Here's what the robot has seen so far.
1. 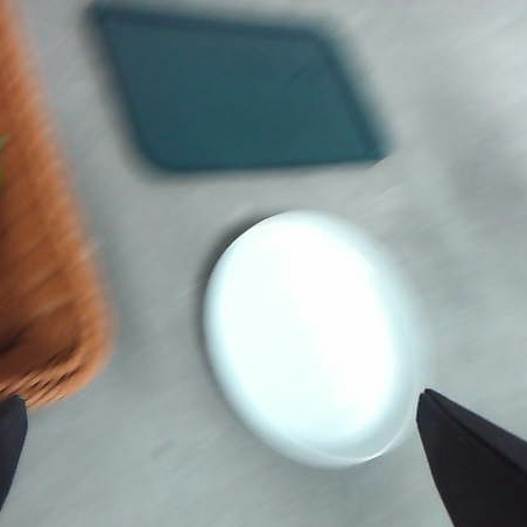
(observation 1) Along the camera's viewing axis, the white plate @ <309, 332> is 15.9 in out.
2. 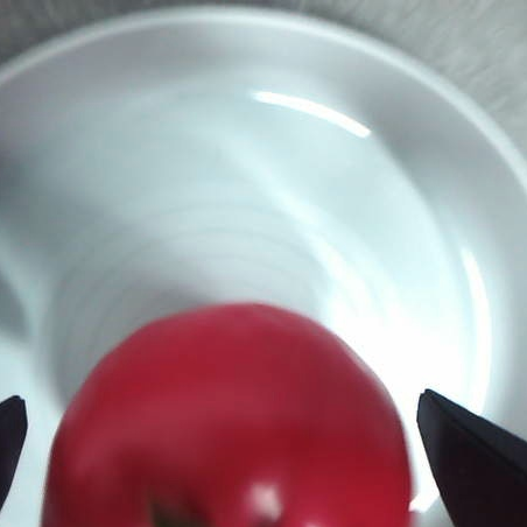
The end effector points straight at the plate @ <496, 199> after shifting 2.6 in right and 1.7 in up.
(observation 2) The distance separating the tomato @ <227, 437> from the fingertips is 1.3 in.
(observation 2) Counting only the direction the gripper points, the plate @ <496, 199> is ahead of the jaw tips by 1.0 in.
